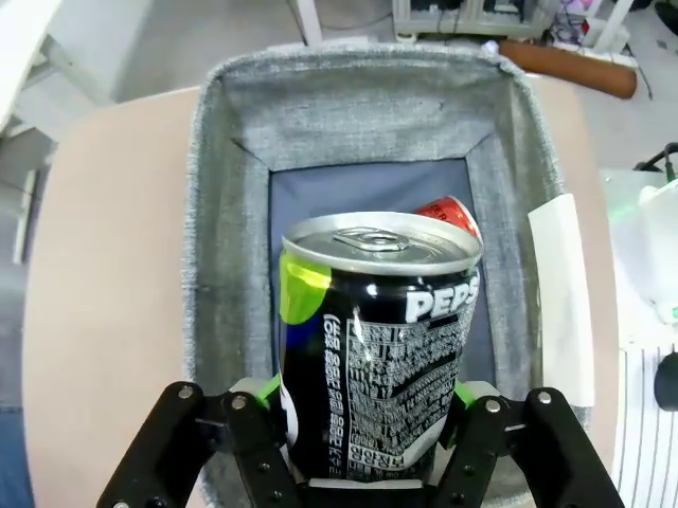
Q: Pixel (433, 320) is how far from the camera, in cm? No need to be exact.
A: 9 cm
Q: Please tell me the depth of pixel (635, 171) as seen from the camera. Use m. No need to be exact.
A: 0.41 m
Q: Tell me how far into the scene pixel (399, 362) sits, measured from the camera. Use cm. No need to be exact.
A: 9 cm
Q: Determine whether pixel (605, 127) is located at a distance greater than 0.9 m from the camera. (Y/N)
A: Y
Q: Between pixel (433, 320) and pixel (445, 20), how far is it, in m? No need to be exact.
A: 1.50 m
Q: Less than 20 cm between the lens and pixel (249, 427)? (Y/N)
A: Y
